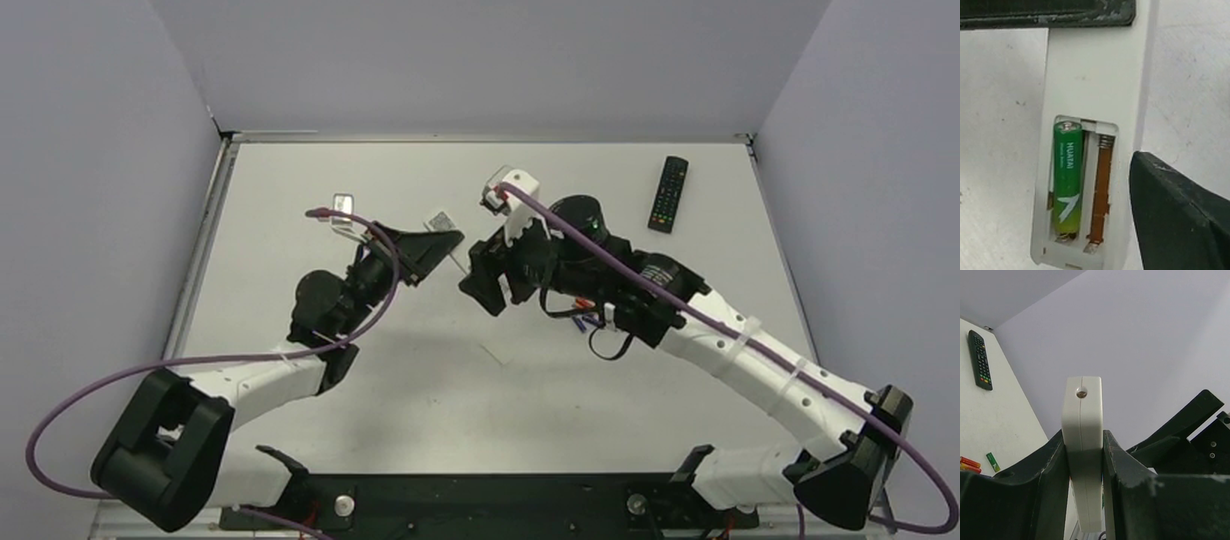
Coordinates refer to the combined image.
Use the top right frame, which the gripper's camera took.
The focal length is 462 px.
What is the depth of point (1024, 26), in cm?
15.6
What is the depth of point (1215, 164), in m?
0.409
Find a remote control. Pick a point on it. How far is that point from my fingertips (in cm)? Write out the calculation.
Where the fingertips would meet: pixel (1031, 161), depth ≈ 14.9 cm
Remote control: pixel (1103, 48), depth ≈ 15.4 cm
Ahead = object depth - fingertip depth = 15.4 - 14.9 = 0.5 cm
Right of the fingertips ≈ 2.4 cm
Down from the fingertips ≈ -3.7 cm
Distance = √(ahead² + right² + down²) = √(0.5² + 2.4² + (-3.7)²) = 4.4 cm
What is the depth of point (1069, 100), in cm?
16.2
